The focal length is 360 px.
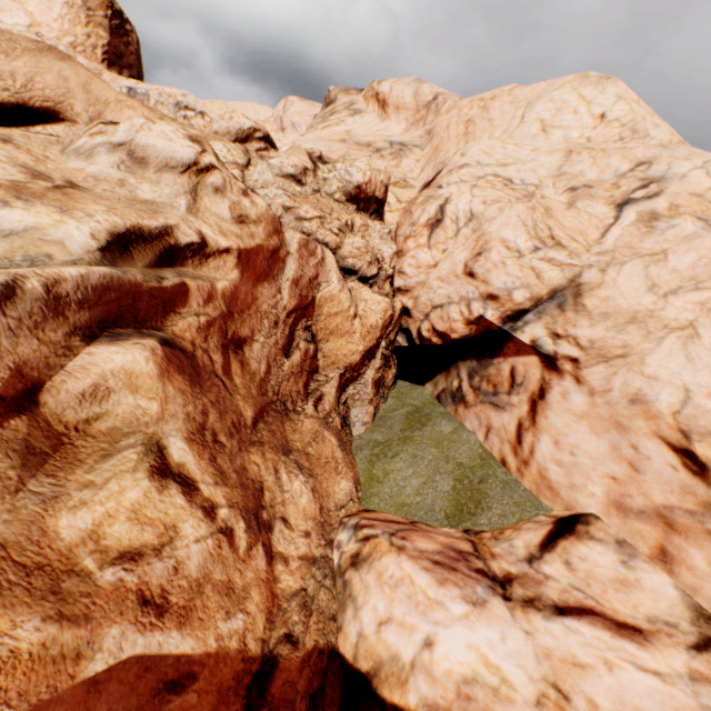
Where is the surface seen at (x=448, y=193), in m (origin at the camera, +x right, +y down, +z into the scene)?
(3.74, -6.52, 14.34)

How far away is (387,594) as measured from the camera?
7.64m

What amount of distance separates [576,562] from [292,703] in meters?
7.01

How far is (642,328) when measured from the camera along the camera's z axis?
359 inches

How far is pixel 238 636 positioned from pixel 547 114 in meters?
22.2

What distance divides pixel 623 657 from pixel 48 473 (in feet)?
33.0

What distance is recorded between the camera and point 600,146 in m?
14.3

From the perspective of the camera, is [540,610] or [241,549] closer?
[241,549]

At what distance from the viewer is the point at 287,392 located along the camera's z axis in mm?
10438

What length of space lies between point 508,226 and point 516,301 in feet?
9.21

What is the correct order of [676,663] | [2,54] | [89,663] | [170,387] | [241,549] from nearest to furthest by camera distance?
[89,663] < [170,387] < [241,549] < [676,663] < [2,54]

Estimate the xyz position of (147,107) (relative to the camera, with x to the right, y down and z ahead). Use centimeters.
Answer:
(-931, -1110, 1589)

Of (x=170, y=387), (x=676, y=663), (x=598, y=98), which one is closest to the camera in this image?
(x=170, y=387)

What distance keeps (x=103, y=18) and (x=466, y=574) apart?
9304cm

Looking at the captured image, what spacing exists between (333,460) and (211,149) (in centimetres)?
888

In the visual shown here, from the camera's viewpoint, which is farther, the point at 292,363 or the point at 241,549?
the point at 292,363

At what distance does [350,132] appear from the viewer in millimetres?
29234

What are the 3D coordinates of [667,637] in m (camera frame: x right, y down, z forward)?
(6.24, 5.64, 7.12)

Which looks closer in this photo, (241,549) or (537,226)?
(241,549)

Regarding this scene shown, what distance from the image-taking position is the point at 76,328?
429 cm

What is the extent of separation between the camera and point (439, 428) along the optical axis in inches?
566

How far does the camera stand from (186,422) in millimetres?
5402

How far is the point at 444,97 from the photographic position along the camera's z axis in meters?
27.9
